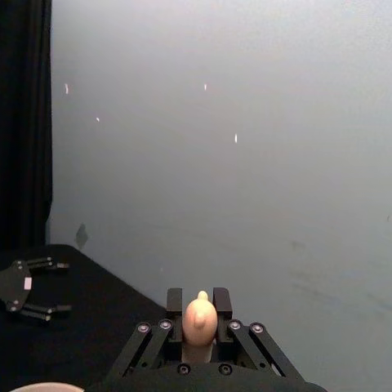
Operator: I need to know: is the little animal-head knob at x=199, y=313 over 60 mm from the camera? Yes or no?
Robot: yes
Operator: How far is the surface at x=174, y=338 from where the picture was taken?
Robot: 133 mm
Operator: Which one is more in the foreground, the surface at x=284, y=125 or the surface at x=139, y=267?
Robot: the surface at x=284, y=125
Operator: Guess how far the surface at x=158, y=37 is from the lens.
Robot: 639 mm
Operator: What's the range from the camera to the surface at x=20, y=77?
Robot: 941 mm
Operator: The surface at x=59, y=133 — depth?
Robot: 958 mm
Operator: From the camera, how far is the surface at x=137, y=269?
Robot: 721 mm
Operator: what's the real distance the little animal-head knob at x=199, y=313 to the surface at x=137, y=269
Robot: 607 mm
